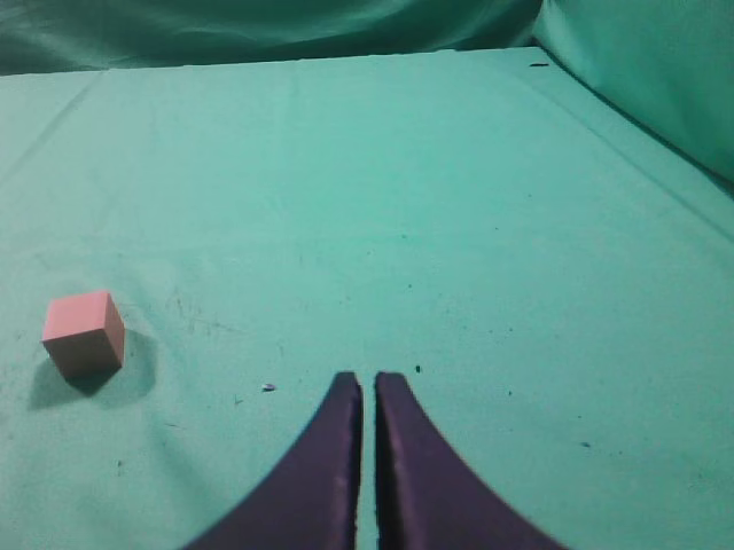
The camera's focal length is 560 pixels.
Give the depth of the point at (141, 424) relative to the camera. 274 mm
From where this photo was taken, how far away is the point at (660, 342)? 299 mm
Tell me the distance from the viewpoint to the cube at (84, 332). 284 mm
Give the depth of the point at (353, 395) relative to the camera. 103 mm
Tell me how far into the scene the point at (616, 54) sits, measured from the camera. 515 mm
How far is the point at (193, 116) from me, looking through this camera? 554 mm
Please report the distance between the lens and the point at (568, 242). 369 mm
Give me the direct distance from the point at (624, 523) to the cube at (84, 332). 260 mm
